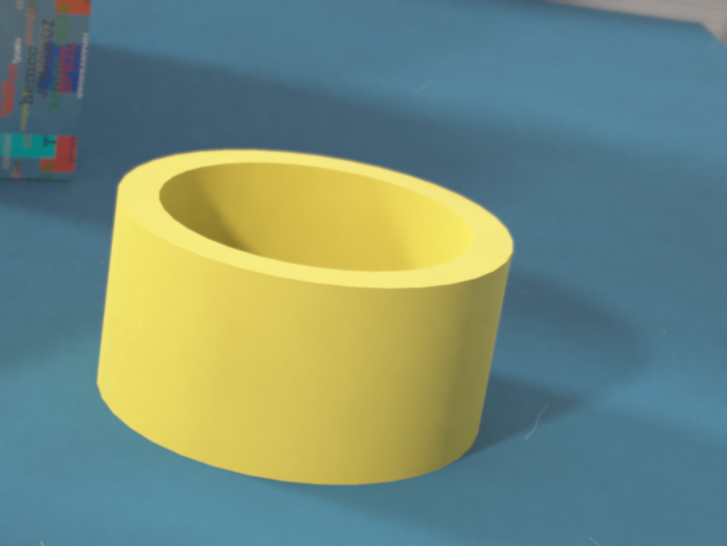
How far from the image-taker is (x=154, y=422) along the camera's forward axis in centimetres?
42.6

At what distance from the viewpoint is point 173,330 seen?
0.42 meters

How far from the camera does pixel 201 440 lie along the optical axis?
42.0 cm

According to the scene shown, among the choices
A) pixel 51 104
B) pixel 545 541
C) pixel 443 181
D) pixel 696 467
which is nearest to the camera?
pixel 545 541

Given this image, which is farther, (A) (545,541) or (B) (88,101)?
(B) (88,101)

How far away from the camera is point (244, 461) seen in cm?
41.8

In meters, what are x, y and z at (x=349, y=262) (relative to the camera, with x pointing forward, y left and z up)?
(0.490, 0.004, 0.003)

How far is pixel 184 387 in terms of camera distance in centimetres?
41.9

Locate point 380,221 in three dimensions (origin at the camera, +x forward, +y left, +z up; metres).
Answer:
(0.484, -0.004, 0.013)

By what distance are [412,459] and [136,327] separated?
7.0 cm

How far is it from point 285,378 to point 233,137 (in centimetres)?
26.7

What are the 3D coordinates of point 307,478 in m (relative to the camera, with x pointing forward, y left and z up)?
(0.419, 0.013, -0.046)

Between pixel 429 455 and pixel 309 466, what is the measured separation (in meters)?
0.03

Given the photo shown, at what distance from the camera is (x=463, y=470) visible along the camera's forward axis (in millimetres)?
438

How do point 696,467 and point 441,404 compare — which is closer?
point 441,404

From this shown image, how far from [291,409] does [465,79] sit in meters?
0.41

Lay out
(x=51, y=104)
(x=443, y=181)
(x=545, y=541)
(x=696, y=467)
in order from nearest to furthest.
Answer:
1. (x=545, y=541)
2. (x=696, y=467)
3. (x=51, y=104)
4. (x=443, y=181)

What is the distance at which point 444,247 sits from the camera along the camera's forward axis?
1.541 feet

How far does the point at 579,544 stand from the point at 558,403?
3.02 inches

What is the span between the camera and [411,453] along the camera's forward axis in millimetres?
428

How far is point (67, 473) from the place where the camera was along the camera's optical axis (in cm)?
40.7

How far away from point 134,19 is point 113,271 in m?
0.39
